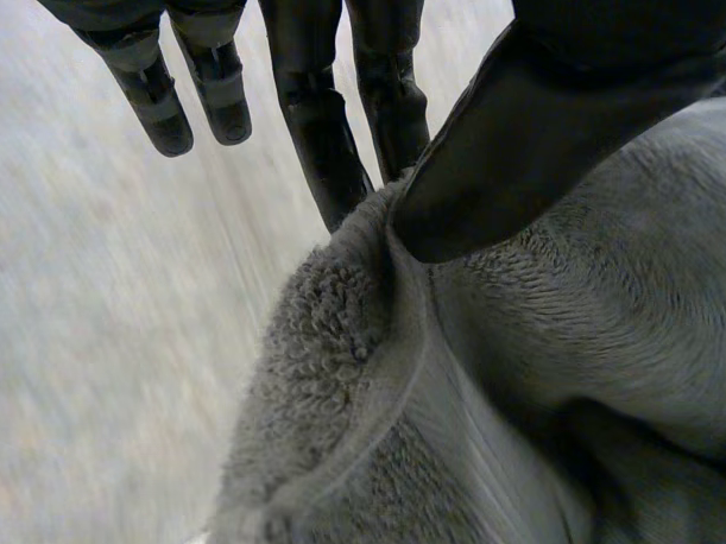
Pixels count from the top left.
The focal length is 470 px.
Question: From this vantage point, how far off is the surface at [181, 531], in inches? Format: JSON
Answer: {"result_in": 21.4}

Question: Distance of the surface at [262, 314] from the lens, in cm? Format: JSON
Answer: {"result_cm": 61.3}

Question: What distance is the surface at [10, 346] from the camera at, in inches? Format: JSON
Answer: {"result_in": 19.0}

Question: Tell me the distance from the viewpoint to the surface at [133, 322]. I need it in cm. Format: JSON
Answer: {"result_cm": 54.0}

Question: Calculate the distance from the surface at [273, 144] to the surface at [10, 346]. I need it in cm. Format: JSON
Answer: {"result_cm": 38.5}

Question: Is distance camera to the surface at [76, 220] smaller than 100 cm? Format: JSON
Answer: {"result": true}

